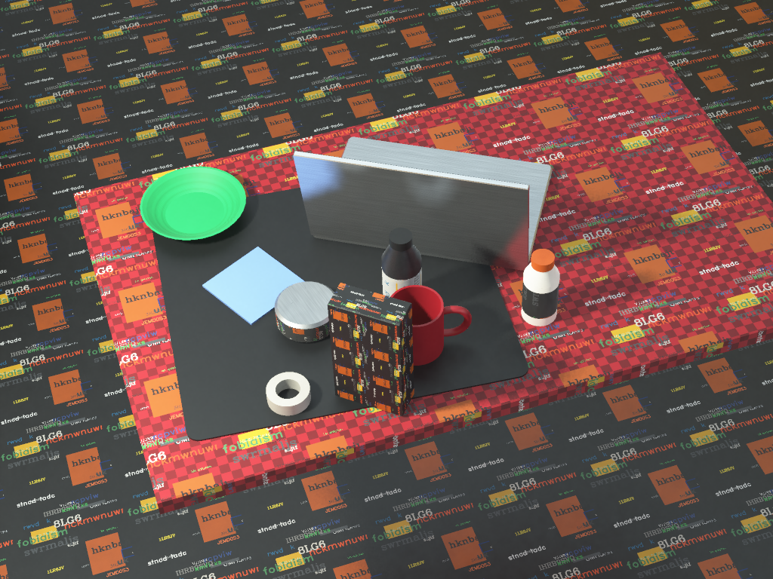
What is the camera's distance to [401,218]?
1.955 meters

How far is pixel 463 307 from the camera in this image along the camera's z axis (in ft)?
6.144

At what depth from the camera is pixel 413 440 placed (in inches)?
72.48

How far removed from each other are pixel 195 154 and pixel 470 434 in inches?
38.97

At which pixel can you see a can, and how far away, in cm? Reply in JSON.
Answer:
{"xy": [303, 311], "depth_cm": 191.3}

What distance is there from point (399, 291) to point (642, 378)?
1.055 meters

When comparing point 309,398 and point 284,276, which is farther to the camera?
point 284,276

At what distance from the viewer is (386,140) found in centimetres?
219.3

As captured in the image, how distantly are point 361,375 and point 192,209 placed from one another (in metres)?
0.439

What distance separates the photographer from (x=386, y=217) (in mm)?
1962

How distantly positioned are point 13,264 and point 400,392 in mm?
1506

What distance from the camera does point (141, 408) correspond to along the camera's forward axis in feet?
6.102

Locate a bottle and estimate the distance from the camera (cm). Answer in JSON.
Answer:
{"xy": [540, 289], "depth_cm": 188.0}

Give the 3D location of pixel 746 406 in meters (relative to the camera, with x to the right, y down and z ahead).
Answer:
(0.680, 0.222, 2.750)

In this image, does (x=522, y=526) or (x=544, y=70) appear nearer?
(x=522, y=526)

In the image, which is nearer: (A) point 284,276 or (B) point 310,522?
(A) point 284,276

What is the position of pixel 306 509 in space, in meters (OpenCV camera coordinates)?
(-0.145, 0.397, 2.623)

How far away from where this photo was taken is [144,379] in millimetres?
1892

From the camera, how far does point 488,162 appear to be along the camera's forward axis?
6.995 feet
